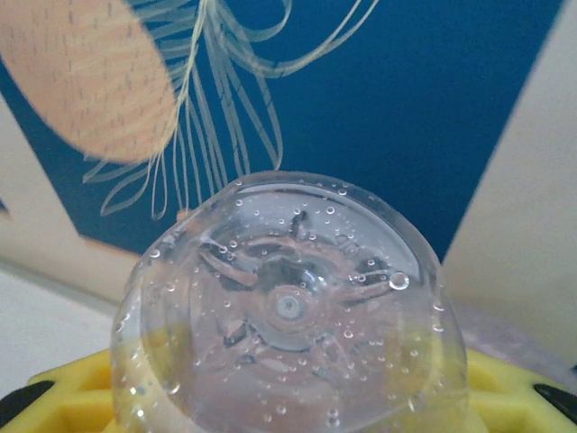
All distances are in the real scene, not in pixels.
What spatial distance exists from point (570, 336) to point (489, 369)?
264 mm

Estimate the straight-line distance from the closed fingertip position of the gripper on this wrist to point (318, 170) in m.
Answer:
0.176

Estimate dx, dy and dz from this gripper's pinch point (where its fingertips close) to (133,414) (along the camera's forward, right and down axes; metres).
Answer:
(-0.039, -0.025, -0.003)

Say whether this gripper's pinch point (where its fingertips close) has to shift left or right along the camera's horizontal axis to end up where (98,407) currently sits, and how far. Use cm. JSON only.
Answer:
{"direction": "left", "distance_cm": 3.5}

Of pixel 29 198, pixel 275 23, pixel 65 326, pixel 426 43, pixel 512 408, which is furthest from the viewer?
pixel 65 326

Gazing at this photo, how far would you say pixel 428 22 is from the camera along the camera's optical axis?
0.172m

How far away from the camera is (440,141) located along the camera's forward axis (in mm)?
207

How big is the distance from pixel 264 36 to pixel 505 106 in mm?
138

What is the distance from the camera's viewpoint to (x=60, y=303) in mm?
533

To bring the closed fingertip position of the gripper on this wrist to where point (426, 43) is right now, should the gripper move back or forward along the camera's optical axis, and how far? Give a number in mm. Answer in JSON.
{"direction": "forward", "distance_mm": 84}

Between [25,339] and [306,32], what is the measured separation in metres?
0.548

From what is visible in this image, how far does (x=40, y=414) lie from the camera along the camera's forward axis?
2.33 inches

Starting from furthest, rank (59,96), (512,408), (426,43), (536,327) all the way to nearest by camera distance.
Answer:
(59,96) > (536,327) > (426,43) > (512,408)

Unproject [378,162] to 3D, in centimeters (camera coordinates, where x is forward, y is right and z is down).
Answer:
(23.2, 6.0, -3.5)

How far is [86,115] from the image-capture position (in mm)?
306

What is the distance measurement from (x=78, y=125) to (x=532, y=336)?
0.425 m

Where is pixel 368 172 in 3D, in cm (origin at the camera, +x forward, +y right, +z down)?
(24.0, 5.5, -3.0)

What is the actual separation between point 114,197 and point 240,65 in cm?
22.6

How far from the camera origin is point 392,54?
0.615ft

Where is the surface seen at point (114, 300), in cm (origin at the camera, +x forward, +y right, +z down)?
(54.6, -26.8, 13.0)

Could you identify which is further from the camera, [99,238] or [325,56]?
[99,238]

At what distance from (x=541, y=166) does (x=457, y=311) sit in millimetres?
145

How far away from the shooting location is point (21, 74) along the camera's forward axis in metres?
0.302

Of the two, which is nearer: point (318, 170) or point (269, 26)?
point (269, 26)

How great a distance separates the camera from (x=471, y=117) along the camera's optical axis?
19.3 centimetres

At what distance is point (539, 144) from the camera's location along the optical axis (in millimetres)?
189
